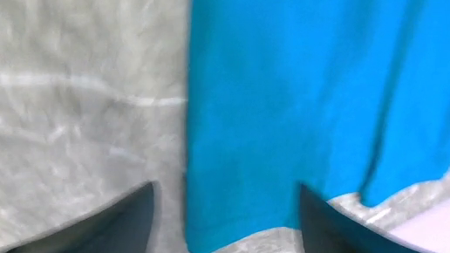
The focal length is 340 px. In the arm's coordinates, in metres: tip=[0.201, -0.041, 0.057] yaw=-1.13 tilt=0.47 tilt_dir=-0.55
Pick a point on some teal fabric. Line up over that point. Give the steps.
Teal fabric: pixel (344, 56)
Spot straight below the gripper: (192, 133)
Gap right in the image ≈ 0.096 m
Gap up in the image ≈ 0.028 m
Image right, in the arm's axes = (cos(yaw), sin(yaw)) = (cos(-1.13), sin(-1.13)) = (0.427, -0.904)
Image up, in the arm's axes = (-sin(yaw), cos(yaw)) = (0.904, 0.427)
Move = gap right * image right + gap up * image up = 0.096 * (0.427, -0.904) + 0.028 * (0.904, 0.427) = (0.066, -0.075) m
New position = tip + move = (0.201, -0.041) + (0.066, -0.075) = (0.267, -0.116) m
Distance to move = sqrt(0.066^2 + (-0.075)^2) = 0.100 m
Lined up already (within 0.02 m)? 0.100 >= 0.02, so no
